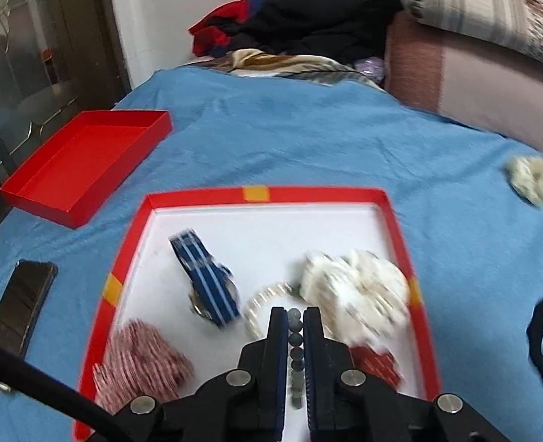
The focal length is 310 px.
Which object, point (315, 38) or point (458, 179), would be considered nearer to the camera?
point (458, 179)

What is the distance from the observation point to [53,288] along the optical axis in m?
0.273

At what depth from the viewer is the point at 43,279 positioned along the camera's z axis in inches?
10.61

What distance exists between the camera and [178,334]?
0.232 meters

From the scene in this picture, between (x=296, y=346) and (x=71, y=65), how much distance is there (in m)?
0.999

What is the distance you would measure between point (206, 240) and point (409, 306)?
198 mm

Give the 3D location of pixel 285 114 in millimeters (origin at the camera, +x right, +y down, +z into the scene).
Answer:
(20, -168, 471)

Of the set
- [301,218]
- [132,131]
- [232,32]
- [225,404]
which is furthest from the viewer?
[232,32]

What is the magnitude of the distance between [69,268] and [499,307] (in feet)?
1.469

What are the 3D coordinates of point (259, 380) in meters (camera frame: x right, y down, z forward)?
(-0.004, 0.043, 0.077)

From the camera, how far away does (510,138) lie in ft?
1.564

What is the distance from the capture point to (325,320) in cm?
21.3

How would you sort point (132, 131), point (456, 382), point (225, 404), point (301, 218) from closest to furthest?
1. point (225, 404)
2. point (456, 382)
3. point (301, 218)
4. point (132, 131)

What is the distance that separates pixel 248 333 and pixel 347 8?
687 mm

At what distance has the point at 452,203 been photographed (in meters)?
0.329

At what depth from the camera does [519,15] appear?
32.4cm

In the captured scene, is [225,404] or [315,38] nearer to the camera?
[225,404]

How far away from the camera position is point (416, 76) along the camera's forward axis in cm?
50.3

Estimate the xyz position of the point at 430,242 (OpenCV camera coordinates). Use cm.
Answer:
(16.4, 2.1, 29.1)

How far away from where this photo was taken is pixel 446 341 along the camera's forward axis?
8.50 inches

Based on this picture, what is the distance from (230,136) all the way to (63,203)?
0.858 feet

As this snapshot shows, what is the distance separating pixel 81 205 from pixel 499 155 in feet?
2.035

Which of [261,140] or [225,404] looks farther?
[261,140]
